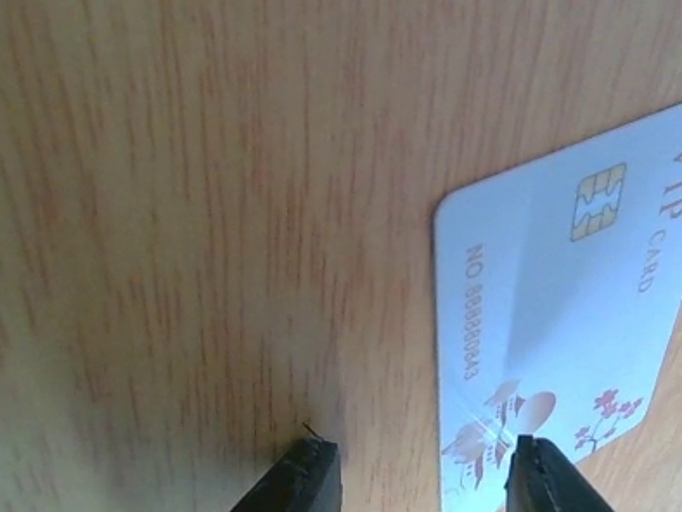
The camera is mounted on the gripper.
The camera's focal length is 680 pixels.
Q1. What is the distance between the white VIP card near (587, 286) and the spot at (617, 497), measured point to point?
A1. 9.6 cm.

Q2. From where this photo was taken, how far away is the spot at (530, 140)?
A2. 8.0 cm.

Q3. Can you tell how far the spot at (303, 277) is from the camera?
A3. 7.7 cm.

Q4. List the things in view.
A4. A card, a wooden surface and two dark gripper fingertips are in view.

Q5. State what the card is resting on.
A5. On a wooden surface.

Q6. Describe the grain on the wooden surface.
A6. The light brown wood has thin, darker reddish-brown streaks running mostly up and down the photo.

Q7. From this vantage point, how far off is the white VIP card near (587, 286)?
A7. 10.5 cm.

